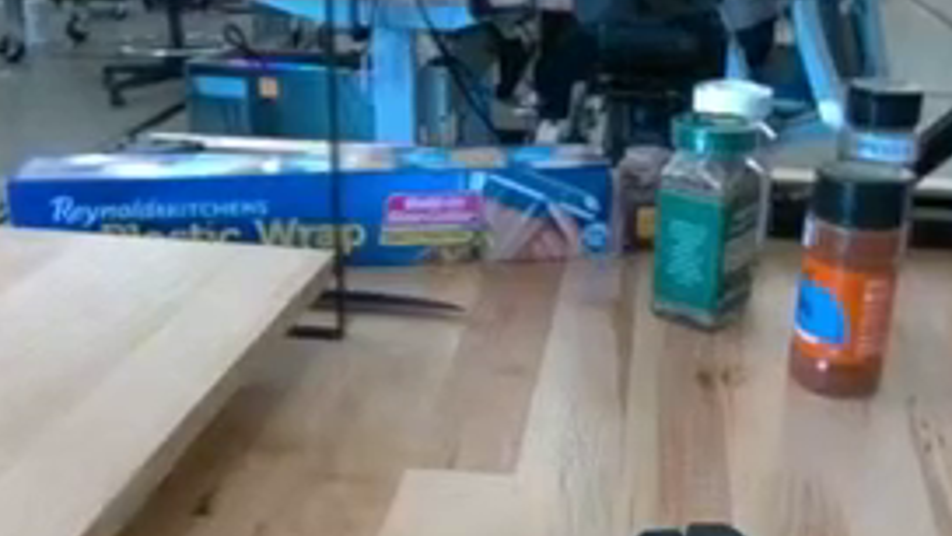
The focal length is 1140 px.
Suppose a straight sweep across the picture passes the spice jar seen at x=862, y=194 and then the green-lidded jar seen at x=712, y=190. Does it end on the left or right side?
left
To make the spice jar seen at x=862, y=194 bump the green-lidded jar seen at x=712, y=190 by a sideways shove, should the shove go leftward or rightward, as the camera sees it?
leftward
